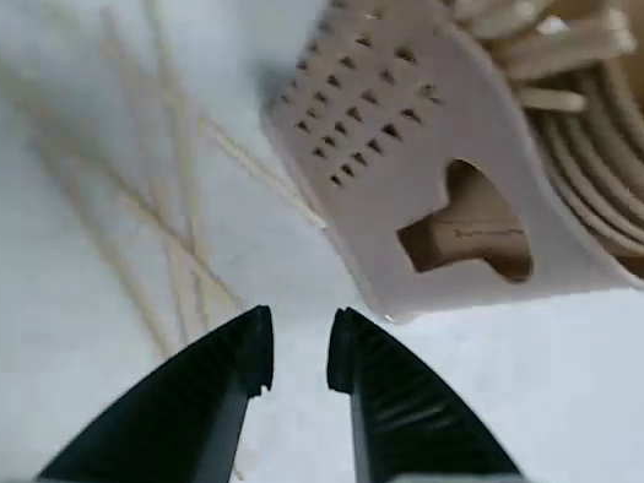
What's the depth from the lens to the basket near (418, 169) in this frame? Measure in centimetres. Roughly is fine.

I'd estimate 21 cm.

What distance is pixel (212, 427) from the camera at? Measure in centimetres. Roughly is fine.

Somewhere near 9 cm.

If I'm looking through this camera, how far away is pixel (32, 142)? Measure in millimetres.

271 mm, roughly.

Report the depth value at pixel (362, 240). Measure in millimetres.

Estimated at 278 mm.

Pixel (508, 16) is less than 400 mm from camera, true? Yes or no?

Yes

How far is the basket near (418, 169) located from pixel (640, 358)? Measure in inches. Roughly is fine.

Just about 10 in.

